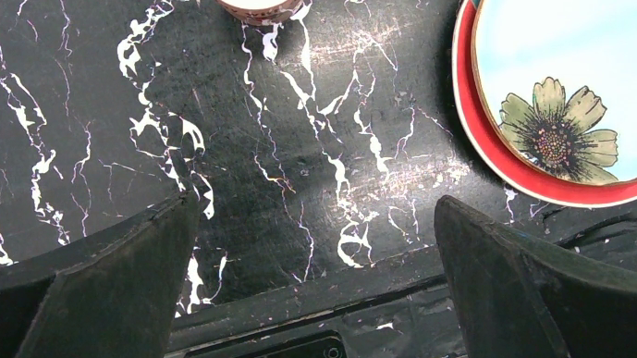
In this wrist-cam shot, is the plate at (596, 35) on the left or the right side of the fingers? right
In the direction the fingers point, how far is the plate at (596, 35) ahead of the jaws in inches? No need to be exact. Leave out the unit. 7
